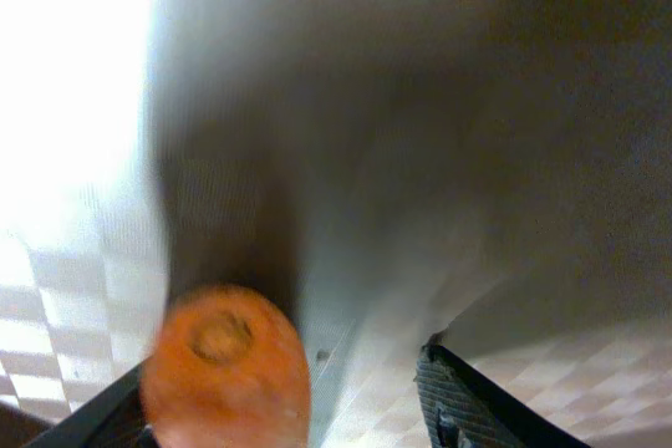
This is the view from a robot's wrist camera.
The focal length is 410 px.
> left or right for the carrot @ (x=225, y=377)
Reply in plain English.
For alignment with the carrot @ (x=225, y=377), the direction of travel is left.
